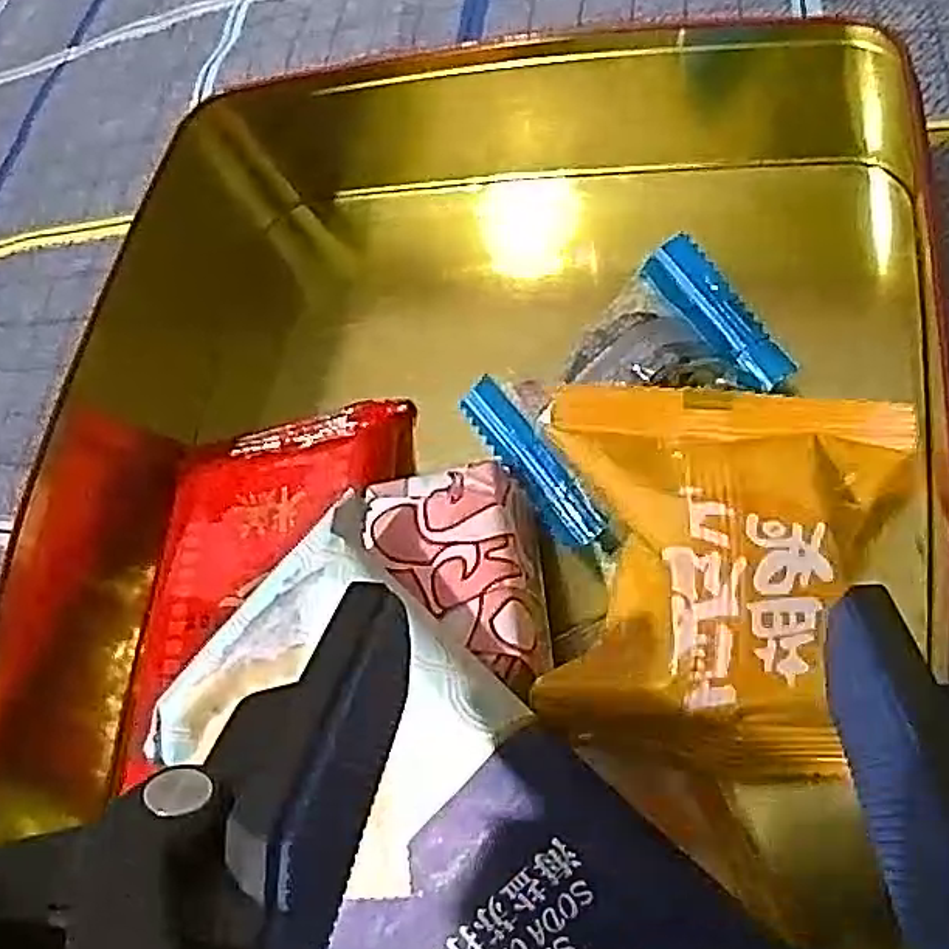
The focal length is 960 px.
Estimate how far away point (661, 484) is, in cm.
15.7
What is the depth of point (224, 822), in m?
0.073
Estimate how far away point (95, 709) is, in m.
0.184
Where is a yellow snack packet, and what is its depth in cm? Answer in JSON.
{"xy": [752, 507], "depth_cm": 15.1}
